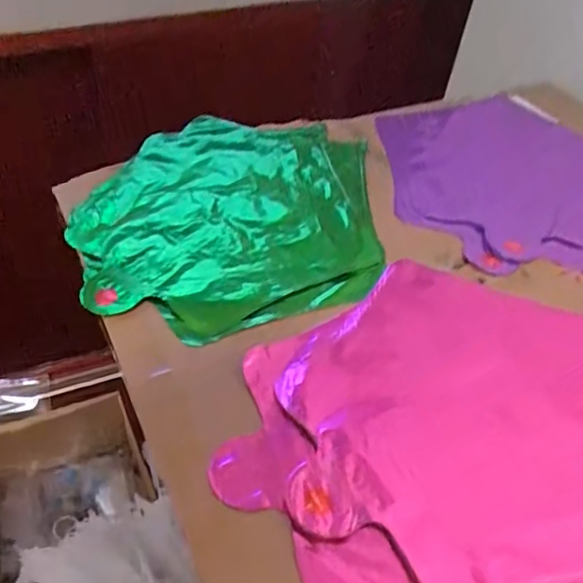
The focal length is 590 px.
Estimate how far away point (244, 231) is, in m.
0.491
